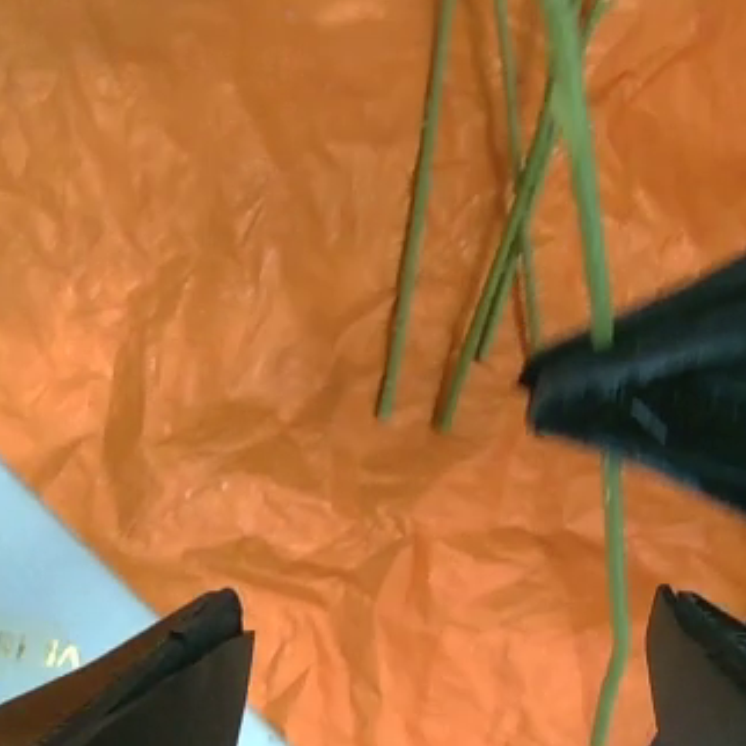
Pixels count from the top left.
If the robot picked up the green stem seen at (439,52), which horizontal direction would it need to carry it to reach the orange paper seen at (98,167)? Format: JSON

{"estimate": "left"}

Relative to where the orange paper seen at (98,167) is in the frame, is the green stem seen at (439,52) up or down? Format: JSON

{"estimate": "up"}

